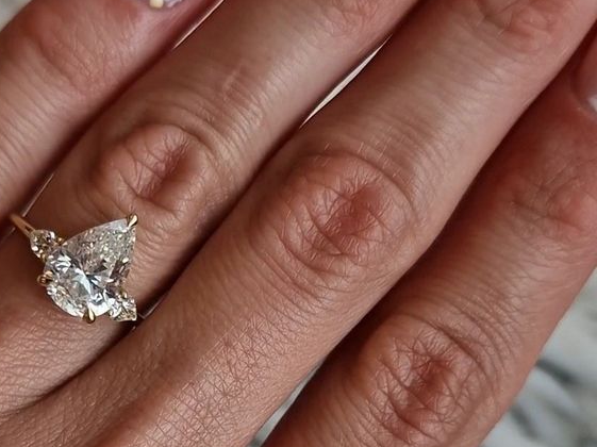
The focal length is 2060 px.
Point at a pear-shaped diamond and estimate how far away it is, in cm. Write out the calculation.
Pixel: (93, 272)
Edges: (71, 315), (116, 219)
Size in the image = sqrt((116 - 71)^2 + (315 - 219)^2) = 106 px
Actual size ≈ 1.1 cm
Distance from the camera = focal length * actual size / size in the image = 2060 * 1.1 / 106 = 21.4 cm
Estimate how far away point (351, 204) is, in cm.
21.6
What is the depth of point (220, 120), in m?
0.219
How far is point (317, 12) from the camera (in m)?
0.219
